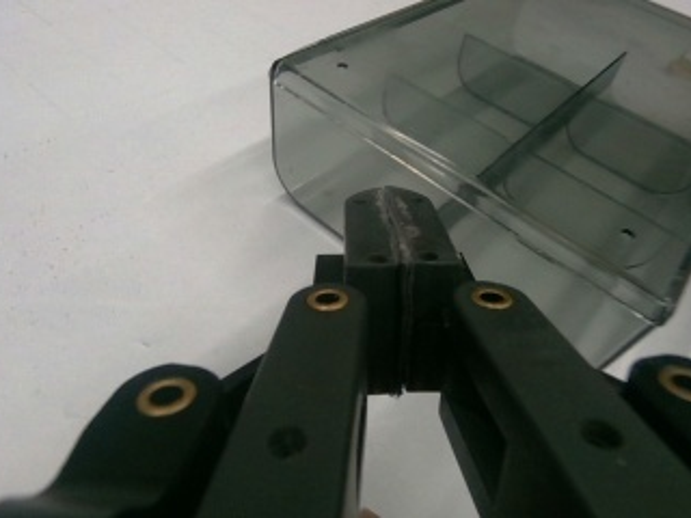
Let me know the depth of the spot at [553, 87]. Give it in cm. 24.8
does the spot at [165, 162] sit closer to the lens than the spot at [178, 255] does no
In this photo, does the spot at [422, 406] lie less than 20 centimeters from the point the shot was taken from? yes
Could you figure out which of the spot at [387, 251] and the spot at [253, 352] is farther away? spot at [253, 352]
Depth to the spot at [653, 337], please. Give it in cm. 15.5
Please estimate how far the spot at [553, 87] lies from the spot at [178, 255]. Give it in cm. 21.2
